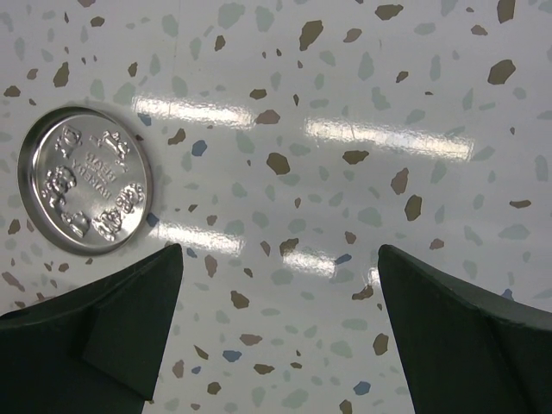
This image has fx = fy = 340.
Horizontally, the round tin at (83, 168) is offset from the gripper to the left.
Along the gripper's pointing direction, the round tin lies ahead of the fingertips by 15.2 centimeters.
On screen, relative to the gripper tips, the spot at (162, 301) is lower.
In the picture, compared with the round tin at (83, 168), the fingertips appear lower.
